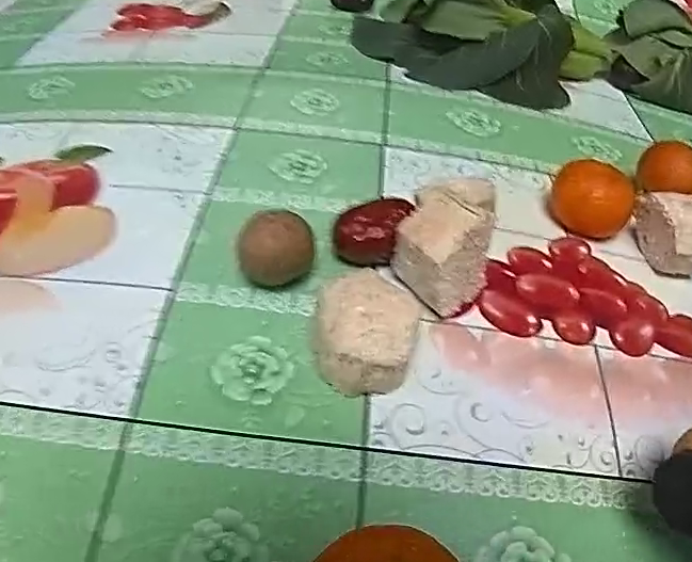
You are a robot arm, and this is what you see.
- How far away from the viewer does pixel (599, 258) sit?
- 0.224 m
- closer one? pixel (115, 252) / pixel (500, 44)
- pixel (115, 252)
- How much distance lies between pixel (500, 44) and pixel (398, 346), point to point?
- 0.216 m
